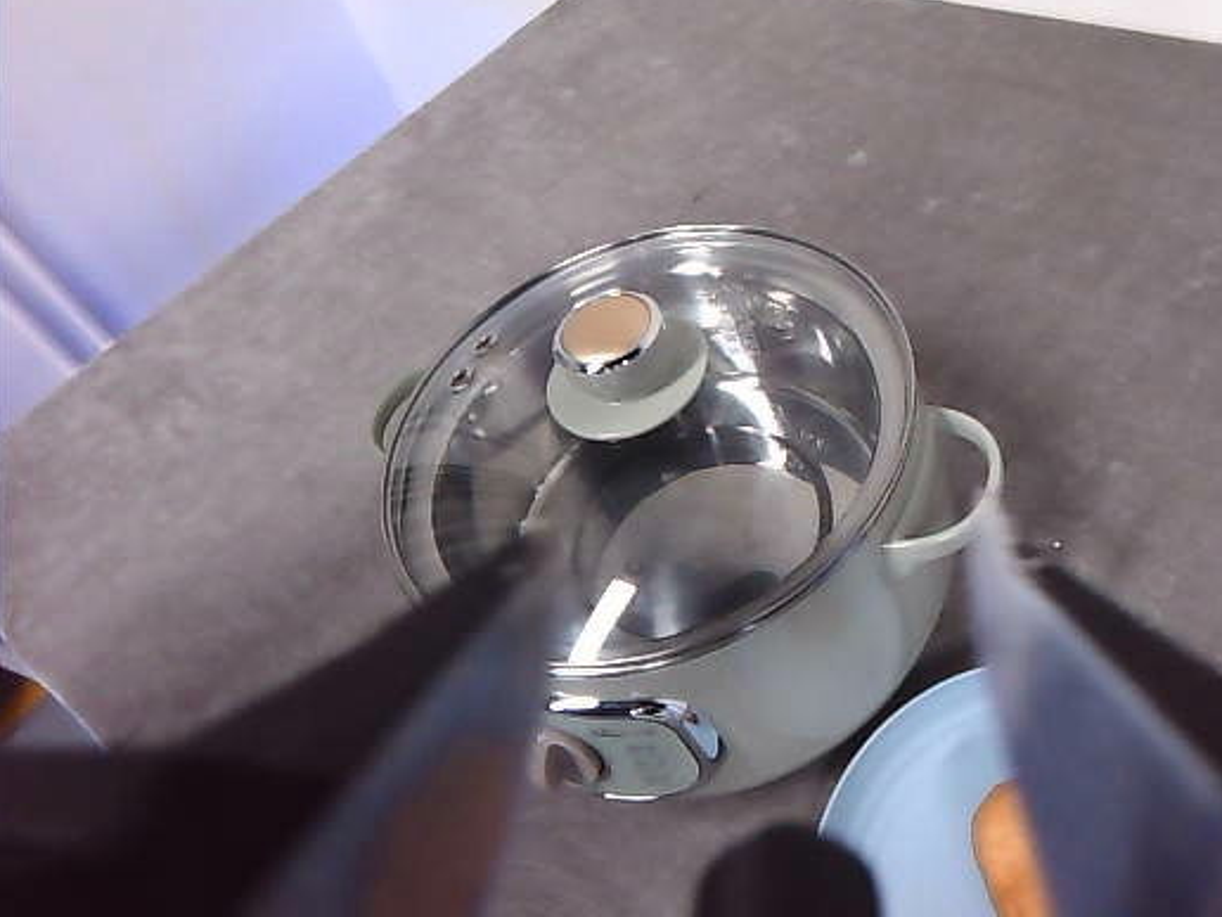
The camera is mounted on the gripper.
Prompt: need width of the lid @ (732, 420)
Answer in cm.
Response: approx. 23 cm

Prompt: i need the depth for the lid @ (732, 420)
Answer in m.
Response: approx. 0.57 m

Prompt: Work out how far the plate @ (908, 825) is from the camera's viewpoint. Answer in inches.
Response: approx. 18 in

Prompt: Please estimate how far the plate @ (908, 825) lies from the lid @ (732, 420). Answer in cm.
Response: approx. 22 cm

